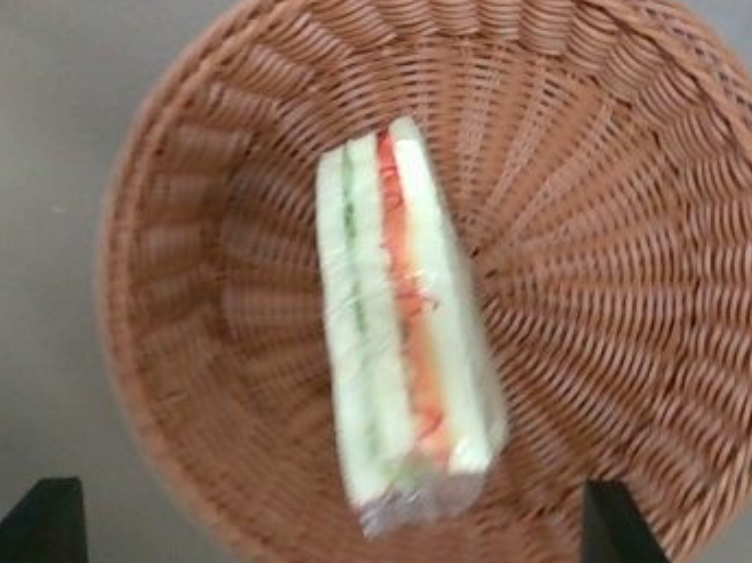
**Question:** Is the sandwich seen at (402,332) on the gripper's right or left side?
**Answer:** Right.

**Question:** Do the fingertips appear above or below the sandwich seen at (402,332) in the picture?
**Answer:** Below.

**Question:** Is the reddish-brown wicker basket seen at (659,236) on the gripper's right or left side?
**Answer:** Right.

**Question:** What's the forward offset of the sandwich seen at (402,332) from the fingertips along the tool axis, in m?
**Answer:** 0.137 m.

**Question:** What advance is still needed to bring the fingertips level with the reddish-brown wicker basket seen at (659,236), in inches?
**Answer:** 8.4 in.

